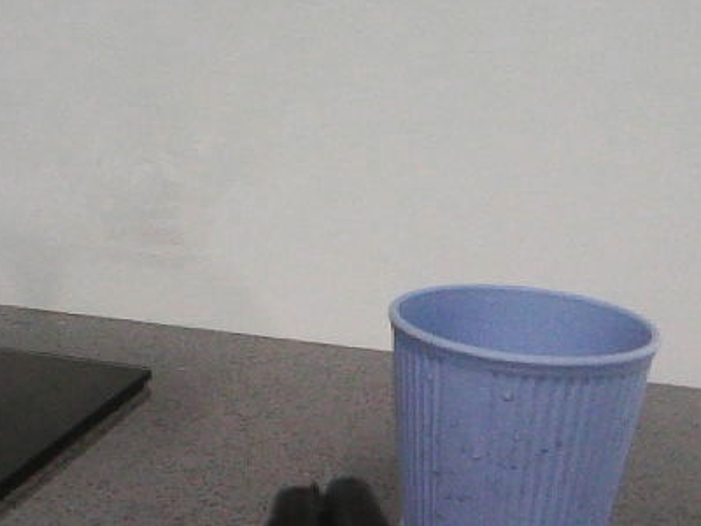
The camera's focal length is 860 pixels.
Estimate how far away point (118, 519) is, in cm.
35.0
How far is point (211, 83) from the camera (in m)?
0.551
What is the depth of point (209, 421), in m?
0.449
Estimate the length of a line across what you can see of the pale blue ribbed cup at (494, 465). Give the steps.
Real size ≈ 6.7 cm
Endpoints: (398, 439), (614, 498)
Apparent size = √((614 - 398)² + (498 - 439)²) = 224 px
